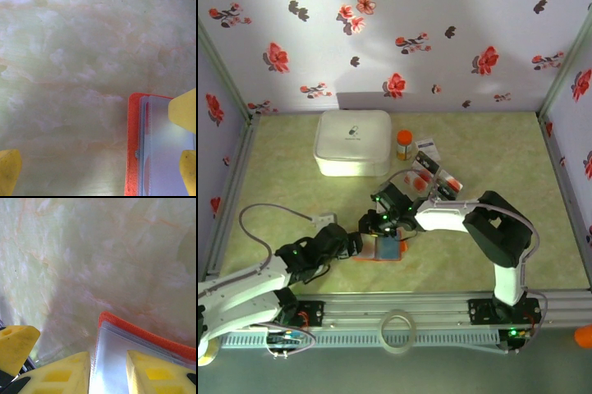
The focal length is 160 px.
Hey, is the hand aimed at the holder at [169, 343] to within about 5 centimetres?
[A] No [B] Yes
[B]
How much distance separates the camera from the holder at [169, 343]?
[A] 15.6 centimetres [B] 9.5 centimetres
[B]
